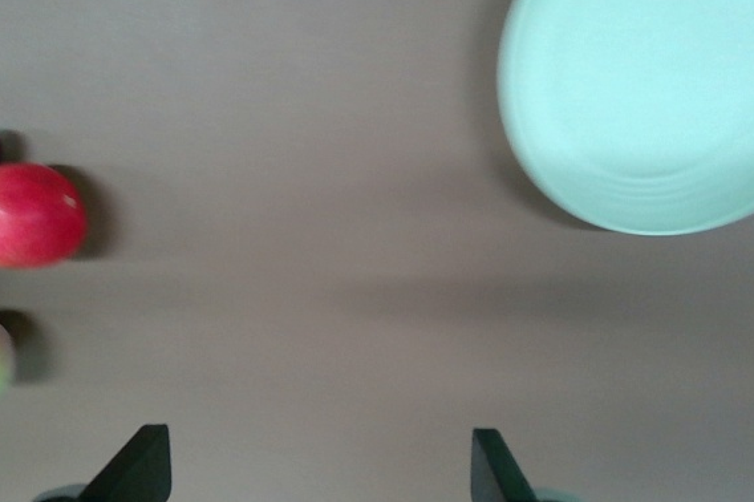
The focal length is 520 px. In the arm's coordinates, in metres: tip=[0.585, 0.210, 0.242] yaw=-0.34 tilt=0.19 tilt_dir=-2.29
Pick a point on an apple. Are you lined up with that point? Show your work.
Apple: at (17, 217)
Going straight down, the gripper lands at: (363, 241)
Gap right in the picture: about -0.230 m
Gap up in the picture: about 0.031 m
Picture right, in the arm's axes = (cos(yaw), sin(yaw)) = (cos(-0.34), sin(-0.34)) = (0.943, -0.333)
Picture up, in the arm's axes = (-sin(yaw), cos(yaw)) = (0.333, 0.943)
Move = gap right * picture right + gap up * picture up = -0.230 * (0.943, -0.333) + 0.031 * (0.333, 0.943) = (-0.207, 0.106) m
Goal = tip + move = (0.585, 0.210) + (-0.207, 0.106) = (0.378, 0.316) m
Distance to move = sqrt((-0.207)^2 + 0.106^2) = 0.233 m
Lined up (within 0.02 m)? 0.233 >= 0.02, so no
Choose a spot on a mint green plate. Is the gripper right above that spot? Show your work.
Mint green plate: at (640, 65)
Going straight down, the gripper lands at: (363, 241)
Gap right in the picture: about 0.187 m
Gap up in the picture: about 0.125 m
Picture right, in the arm's axes = (cos(yaw), sin(yaw)) = (cos(-0.34), sin(-0.34)) = (0.943, -0.333)
Picture up, in the arm's axes = (-sin(yaw), cos(yaw)) = (0.333, 0.943)
Move = gap right * picture right + gap up * picture up = 0.187 * (0.943, -0.333) + 0.125 * (0.333, 0.943) = (0.218, 0.056) m
Goal = tip + move = (0.585, 0.210) + (0.218, 0.056) = (0.803, 0.266) m
Distance to move = sqrt(0.218^2 + 0.056^2) = 0.225 m
Lined up (within 0.02 m)? 0.225 >= 0.02, so no
